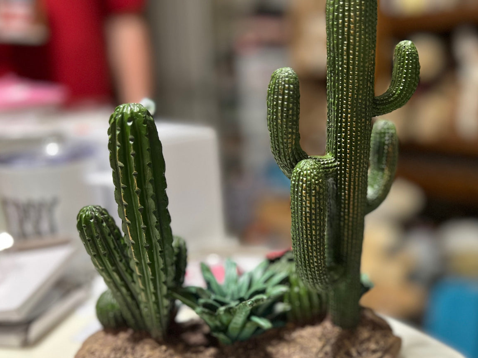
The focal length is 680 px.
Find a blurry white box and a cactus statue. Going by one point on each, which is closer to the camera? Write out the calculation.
Blurry white box: pixel (193, 183), depth ≈ 62.7 cm
Cactus statue: pixel (141, 228), depth ≈ 43.7 cm
Comparison: 43.7 < 62.7
Answer: cactus statue
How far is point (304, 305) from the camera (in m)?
0.483
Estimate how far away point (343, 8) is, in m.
0.419
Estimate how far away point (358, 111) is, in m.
0.435
